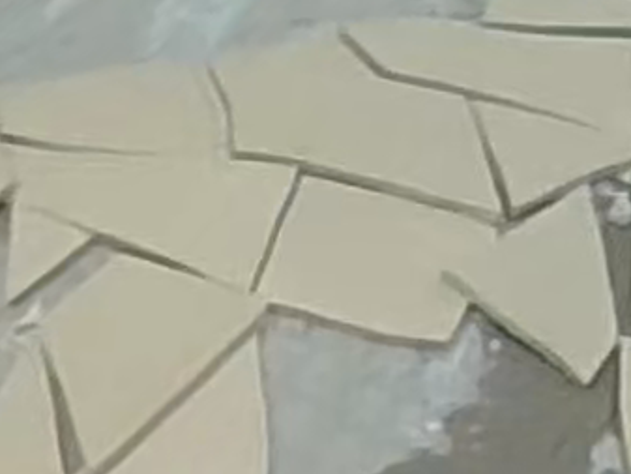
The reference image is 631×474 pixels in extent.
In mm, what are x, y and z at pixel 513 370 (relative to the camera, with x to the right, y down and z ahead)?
(104, 70, 765)

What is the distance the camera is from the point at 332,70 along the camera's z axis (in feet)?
2.785

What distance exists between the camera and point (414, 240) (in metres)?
0.791

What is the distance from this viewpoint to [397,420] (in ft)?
2.463

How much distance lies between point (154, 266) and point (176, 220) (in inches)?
1.20

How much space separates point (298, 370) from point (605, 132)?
9.12 inches

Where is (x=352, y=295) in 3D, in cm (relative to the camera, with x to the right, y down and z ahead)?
(2.0, 3.1, 77.5)

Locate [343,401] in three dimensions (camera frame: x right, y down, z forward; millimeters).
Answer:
(14, 85, 753)

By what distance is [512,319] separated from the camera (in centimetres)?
77.2

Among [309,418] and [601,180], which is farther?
[601,180]

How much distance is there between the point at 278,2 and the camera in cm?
88.8

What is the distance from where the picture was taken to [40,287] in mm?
771

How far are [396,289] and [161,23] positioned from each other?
22.7cm

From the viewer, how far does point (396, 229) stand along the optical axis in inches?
31.21

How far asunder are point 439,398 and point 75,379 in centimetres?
18.8

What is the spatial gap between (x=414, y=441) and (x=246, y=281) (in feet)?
0.400

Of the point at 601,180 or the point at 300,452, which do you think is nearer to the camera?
the point at 300,452

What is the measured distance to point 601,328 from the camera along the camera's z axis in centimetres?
77.2

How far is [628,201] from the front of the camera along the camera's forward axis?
0.816 metres

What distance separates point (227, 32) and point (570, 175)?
22.2 cm
